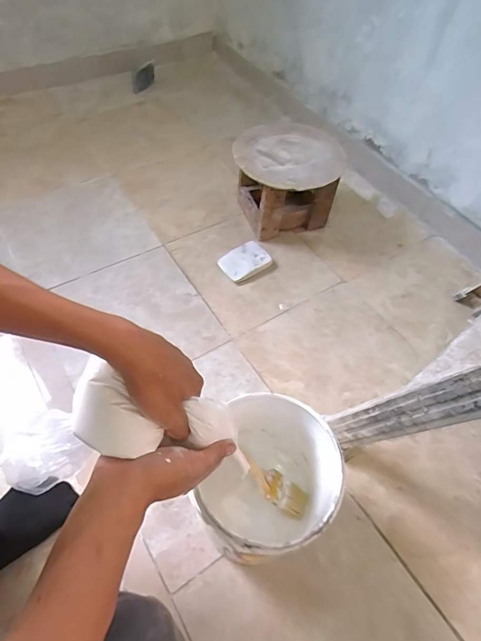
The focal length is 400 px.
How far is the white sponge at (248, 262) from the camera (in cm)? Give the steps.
Endpoints: (224, 273), (265, 250)
True size ~ 10.6 cm
Size in pixels = sqrt((265 - 224)**2 + (273 - 250)**2) = 47 px
Distance = focal length * true size / size in pixels = 400 * 10.6 / 47 = 90.2 cm
